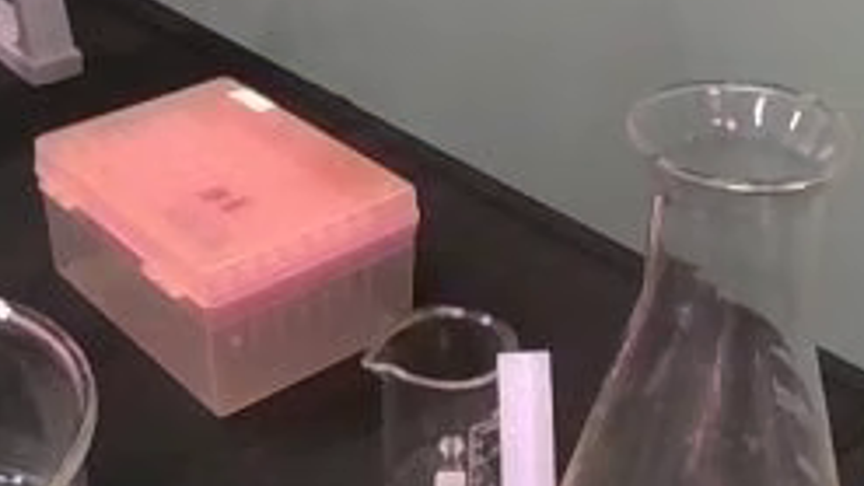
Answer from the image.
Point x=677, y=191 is 14cm above the work surface.
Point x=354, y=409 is 0cm above the work surface.
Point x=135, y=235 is 5cm above the work surface.
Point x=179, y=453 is 0cm above the work surface.
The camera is 28cm above the work surface.
